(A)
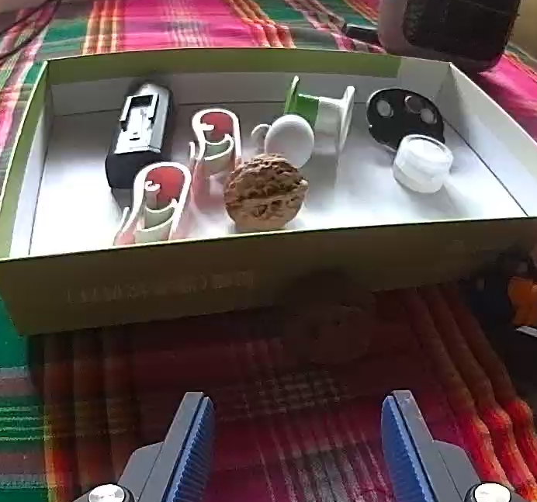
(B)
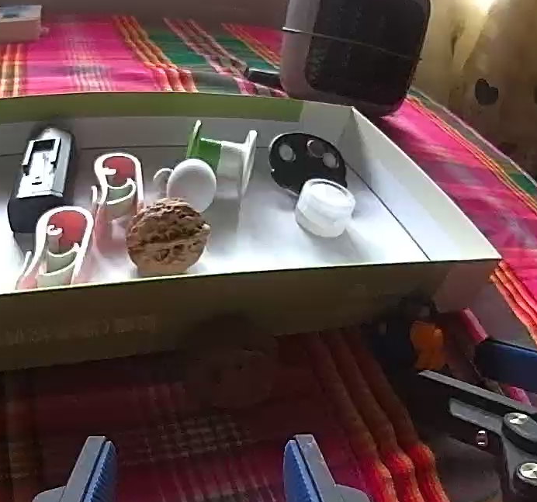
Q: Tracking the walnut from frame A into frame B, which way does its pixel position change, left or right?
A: left
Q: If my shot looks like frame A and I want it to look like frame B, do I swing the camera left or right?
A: right
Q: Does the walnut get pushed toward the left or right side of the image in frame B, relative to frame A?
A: left
